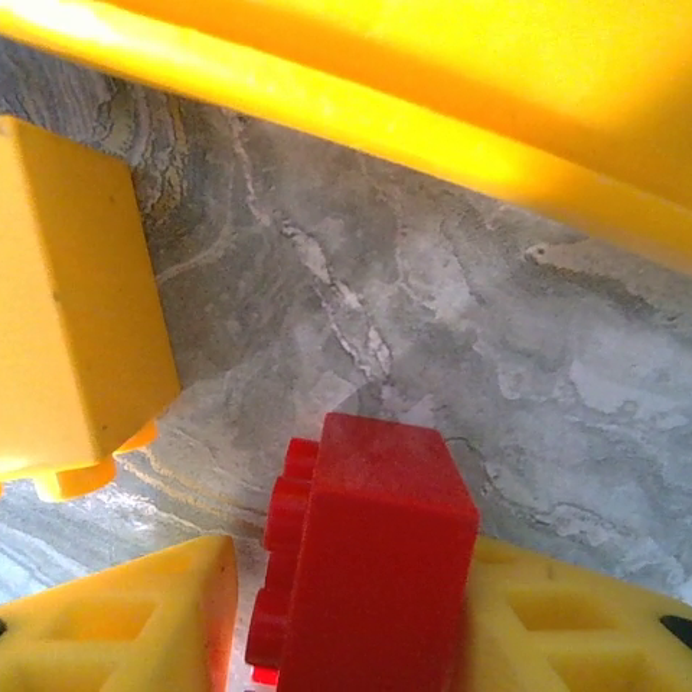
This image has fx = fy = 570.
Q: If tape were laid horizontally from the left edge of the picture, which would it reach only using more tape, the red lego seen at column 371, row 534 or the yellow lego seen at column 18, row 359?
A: the red lego
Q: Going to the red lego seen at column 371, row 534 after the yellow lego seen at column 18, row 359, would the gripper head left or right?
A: right
